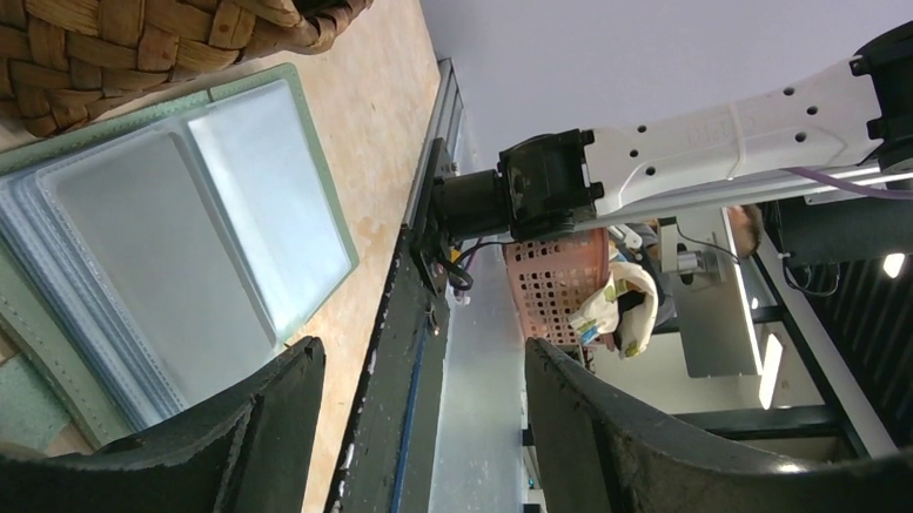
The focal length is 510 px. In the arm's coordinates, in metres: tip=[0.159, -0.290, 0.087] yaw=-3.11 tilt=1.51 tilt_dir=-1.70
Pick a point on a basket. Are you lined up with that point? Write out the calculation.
Basket: pixel (56, 59)
Spot straight below the gripper: (205, 382)
Offset right in the image ≈ -0.095 m
Offset up in the image ≈ 0.035 m
Image right, in the arm's axes = (cos(yaw), sin(yaw)) = (cos(-3.11), sin(-3.11)) = (-1.000, -0.032)
Image up, in the arm's axes = (-sin(yaw), cos(yaw)) = (0.032, -1.000)
Move = offset right × image right + offset up × image up = -0.095 × (-1.000, -0.032) + 0.035 × (0.032, -1.000) = (0.096, -0.032) m
Target = tip + move = (0.159, -0.290) + (0.096, -0.032) = (0.255, -0.322) m
Length of the move = √(0.096² + (-0.032)²) = 0.101 m
Lined up (within 0.02 m)? 0.101 ≥ 0.02, so no
